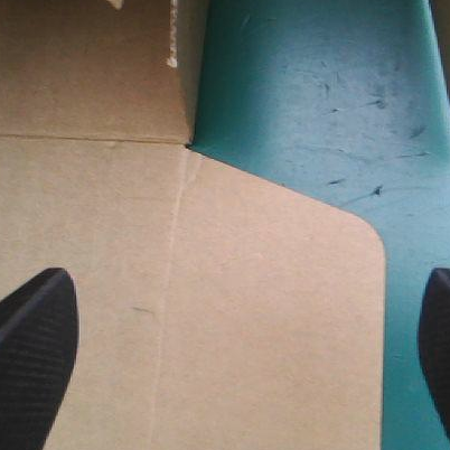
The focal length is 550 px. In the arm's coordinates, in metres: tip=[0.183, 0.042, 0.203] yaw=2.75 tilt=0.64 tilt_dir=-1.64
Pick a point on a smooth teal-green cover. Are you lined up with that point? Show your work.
Smooth teal-green cover: at (324, 101)
Going straight down, the gripper lands at: (307, 304)
Offset right in the picture ≈ 0.009 m
Offset up in the picture ≈ 0.094 m
Picture right, in the arm's axes = (cos(yaw), sin(yaw)) = (cos(2.75), sin(2.75)) = (-0.924, 0.382)
Picture up, in the arm's axes = (-sin(yaw), cos(yaw)) = (-0.382, -0.924)
Move = offset right · picture right + offset up · picture up = 0.009 · (-0.924, 0.382) + 0.094 · (-0.382, -0.924) = (-0.044, -0.083) m
Target = tip + move = (0.183, 0.042) + (-0.044, -0.083) = (0.139, -0.041) m
Length of the move = √((-0.044)² + (-0.083)²) = 0.094 m
Lined up (within 0.02 m)? 0.094 ≥ 0.02, so no
